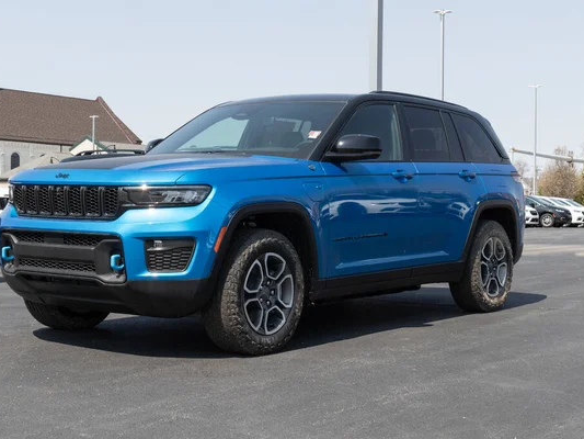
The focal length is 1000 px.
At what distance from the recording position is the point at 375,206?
704cm

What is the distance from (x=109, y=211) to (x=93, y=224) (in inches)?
4.6

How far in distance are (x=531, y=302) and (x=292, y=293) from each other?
3842 millimetres

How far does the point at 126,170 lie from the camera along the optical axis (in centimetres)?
584

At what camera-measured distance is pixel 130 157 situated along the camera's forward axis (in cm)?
646

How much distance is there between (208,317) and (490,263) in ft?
11.3

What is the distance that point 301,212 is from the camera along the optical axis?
21.0ft

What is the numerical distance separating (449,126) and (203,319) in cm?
330

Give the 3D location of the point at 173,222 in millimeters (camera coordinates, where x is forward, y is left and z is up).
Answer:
(5698, 678, -16)

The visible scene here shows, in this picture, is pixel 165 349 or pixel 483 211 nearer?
pixel 165 349

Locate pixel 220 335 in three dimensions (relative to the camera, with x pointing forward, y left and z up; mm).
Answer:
(6010, 430, -698)

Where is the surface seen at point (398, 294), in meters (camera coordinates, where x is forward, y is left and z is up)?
(10.22, -1.09, -0.77)

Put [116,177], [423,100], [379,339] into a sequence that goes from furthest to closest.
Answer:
[423,100] → [379,339] → [116,177]

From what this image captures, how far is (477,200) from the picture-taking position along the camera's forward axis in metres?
8.33

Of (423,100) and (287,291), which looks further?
(423,100)

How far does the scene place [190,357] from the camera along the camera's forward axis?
20.0ft

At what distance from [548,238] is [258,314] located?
2295 cm

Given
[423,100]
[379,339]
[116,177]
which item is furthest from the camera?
[423,100]

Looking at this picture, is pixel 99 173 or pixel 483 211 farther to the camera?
pixel 483 211

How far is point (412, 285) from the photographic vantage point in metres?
7.75

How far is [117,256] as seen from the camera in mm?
5752

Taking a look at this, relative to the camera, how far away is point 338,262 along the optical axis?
677cm

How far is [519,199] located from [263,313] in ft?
12.3
